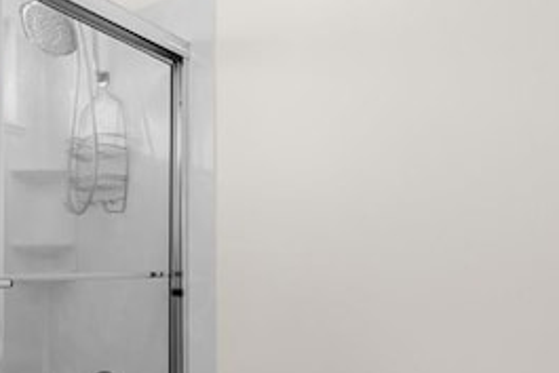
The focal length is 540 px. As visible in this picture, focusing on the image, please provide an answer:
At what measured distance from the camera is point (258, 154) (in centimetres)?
165

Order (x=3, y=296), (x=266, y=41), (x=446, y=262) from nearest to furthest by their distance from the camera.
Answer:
(x=3, y=296)
(x=446, y=262)
(x=266, y=41)

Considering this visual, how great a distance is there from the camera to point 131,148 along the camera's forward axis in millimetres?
1743

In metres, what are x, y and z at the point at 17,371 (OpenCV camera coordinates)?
(-0.71, 0.51, 1.31)

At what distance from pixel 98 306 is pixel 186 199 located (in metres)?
0.45

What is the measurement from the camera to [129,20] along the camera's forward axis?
64.2 inches

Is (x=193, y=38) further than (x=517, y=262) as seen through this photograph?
Yes

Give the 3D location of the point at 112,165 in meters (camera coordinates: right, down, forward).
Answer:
(-0.54, -0.07, 1.70)

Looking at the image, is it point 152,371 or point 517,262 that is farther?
point 152,371

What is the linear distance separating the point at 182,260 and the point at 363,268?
23.0 inches

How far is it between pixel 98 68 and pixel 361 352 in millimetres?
1112

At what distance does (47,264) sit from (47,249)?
0.14 ft

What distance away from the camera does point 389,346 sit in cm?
143

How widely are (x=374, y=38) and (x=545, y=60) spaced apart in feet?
1.23

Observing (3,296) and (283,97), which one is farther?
(283,97)

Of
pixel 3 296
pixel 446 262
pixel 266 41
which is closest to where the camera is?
pixel 3 296

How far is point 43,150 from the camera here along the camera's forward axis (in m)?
1.44

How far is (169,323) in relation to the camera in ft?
5.68

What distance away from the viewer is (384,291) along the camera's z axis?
4.76 feet

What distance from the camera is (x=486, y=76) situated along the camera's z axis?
143 cm

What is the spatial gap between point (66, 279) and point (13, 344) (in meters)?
0.24

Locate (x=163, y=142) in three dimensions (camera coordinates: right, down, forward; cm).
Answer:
(-39, -14, 179)

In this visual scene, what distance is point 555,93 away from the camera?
4.49 ft
